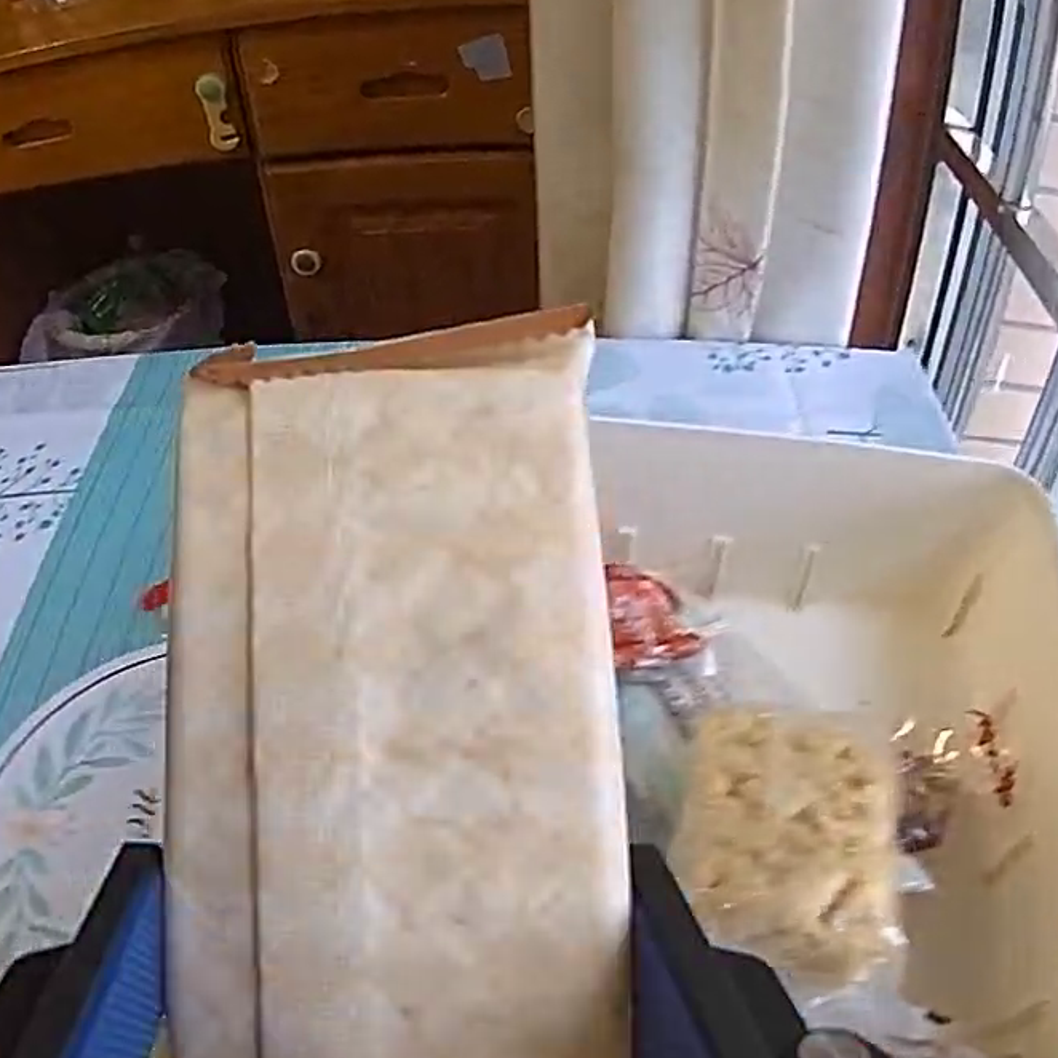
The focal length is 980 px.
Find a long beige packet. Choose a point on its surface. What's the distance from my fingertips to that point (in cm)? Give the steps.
Where the fingertips would meet: at (397, 879), depth ≈ 12.9 cm
Long beige packet: at (403, 790), depth ≈ 10.9 cm
Forward = object depth − fingertip depth = 10.9 − 12.9 = -2.0 cm
Right of the fingertips ≈ 0.1 cm
Down from the fingertips ≈ -1.6 cm
Total distance = √(forward² + right² + down²) = √((-2.0)² + 0.1² + (-1.6)²) = 2.6 cm
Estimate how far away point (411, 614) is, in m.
0.114
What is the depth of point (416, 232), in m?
1.024
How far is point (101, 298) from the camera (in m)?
1.422
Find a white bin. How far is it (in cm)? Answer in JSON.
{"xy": [1010, 534], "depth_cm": 31.9}
